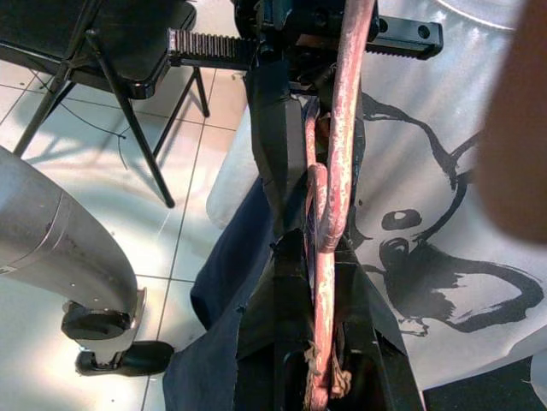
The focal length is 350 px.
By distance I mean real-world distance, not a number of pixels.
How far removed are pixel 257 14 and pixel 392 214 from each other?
0.24 m

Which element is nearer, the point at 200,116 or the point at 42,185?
the point at 42,185

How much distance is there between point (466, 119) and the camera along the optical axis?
257mm

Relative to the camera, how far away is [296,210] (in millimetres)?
99

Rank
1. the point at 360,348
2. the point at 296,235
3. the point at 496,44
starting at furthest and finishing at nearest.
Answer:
the point at 496,44
the point at 296,235
the point at 360,348

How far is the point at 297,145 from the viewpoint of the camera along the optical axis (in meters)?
0.10

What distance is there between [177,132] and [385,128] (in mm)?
972

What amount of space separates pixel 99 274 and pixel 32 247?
0.09m

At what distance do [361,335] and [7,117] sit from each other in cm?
135.4

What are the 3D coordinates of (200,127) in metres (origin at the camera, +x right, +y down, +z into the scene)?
(-0.258, -0.260, 1.191)

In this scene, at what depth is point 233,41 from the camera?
150 mm

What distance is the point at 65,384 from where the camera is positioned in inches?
27.55

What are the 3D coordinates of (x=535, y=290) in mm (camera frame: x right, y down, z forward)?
(206, 70, 274)

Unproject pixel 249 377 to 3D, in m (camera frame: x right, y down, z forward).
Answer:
(-0.005, 0.031, 0.061)

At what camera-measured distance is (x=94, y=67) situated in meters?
0.72

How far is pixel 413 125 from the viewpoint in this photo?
11.16 inches

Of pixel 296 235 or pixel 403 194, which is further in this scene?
pixel 403 194

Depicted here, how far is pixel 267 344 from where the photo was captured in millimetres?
63

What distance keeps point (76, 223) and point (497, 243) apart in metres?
0.38

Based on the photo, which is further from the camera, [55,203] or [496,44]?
[55,203]

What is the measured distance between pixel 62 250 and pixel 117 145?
0.83 metres

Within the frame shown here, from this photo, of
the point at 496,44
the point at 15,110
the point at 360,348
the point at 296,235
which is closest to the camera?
the point at 360,348

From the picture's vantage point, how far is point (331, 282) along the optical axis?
0.07 meters
